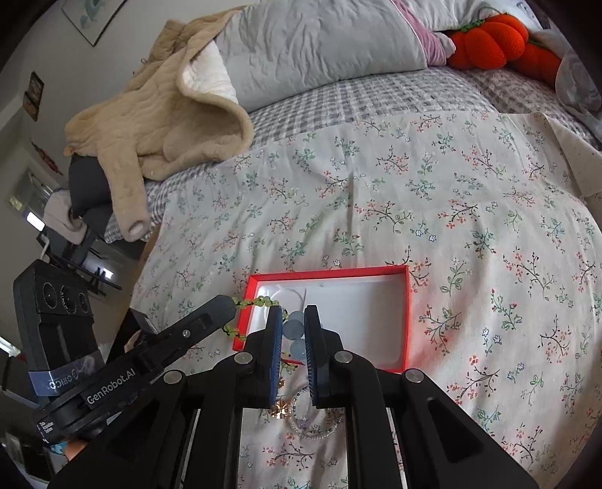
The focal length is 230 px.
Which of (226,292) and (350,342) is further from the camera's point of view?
(226,292)

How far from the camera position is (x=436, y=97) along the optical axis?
0.316 m

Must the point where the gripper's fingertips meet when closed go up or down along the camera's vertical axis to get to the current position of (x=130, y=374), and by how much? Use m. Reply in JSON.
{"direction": "down", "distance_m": 0.043}

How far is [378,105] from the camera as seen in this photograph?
14.65 inches

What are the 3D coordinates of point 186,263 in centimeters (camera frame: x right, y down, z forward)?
(-21.8, 1.9, 43.2)

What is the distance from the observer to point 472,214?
22.4cm

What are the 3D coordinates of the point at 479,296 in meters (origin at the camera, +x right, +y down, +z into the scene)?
(0.193, 0.044, 0.181)

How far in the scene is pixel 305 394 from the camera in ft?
0.746

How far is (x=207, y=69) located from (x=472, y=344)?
0.876m

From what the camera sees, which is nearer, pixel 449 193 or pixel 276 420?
pixel 276 420

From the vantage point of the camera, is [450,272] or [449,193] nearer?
[450,272]

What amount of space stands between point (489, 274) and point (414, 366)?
5.05 inches

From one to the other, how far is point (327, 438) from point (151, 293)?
467mm

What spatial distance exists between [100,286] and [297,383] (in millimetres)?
2457

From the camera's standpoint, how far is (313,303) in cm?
24.1

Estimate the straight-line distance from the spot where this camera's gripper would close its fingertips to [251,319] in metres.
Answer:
0.146

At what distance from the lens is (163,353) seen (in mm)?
106

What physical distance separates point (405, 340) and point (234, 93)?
0.707 metres

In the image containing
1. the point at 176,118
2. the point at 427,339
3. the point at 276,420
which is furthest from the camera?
the point at 176,118

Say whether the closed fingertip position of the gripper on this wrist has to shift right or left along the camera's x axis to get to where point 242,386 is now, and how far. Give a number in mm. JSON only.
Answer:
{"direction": "left", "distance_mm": 19}

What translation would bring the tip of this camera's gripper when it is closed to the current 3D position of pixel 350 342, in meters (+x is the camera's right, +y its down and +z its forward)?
(0.051, 0.045, 0.069)

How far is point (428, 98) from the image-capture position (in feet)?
1.055

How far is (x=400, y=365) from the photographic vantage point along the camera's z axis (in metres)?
0.158

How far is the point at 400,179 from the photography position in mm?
321

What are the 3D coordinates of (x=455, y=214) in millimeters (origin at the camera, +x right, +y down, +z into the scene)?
(203, -50, 237)

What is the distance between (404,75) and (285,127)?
0.373 m

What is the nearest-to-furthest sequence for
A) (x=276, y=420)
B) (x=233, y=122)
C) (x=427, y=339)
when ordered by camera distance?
(x=427, y=339), (x=276, y=420), (x=233, y=122)
